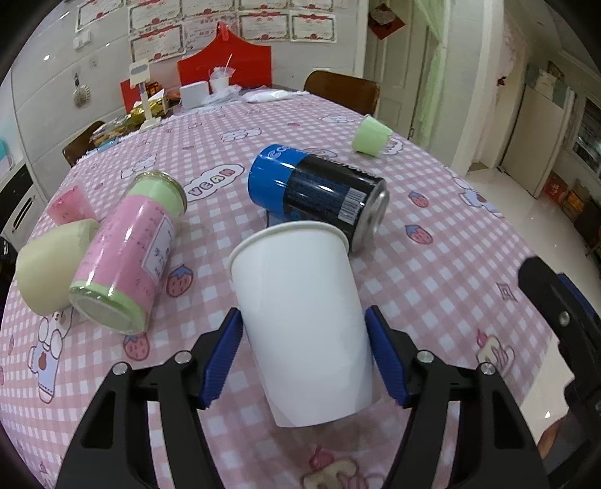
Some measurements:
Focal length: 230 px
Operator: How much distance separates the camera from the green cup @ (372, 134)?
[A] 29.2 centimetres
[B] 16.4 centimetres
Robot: [A]
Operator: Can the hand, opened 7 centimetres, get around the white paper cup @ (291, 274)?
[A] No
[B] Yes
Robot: [B]
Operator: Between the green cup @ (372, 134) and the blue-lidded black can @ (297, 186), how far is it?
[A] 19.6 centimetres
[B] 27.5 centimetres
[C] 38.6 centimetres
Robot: [A]
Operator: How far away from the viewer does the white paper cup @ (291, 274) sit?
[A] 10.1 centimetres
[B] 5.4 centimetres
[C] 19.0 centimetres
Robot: [A]
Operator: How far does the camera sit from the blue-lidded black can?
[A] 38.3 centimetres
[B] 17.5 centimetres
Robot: [B]
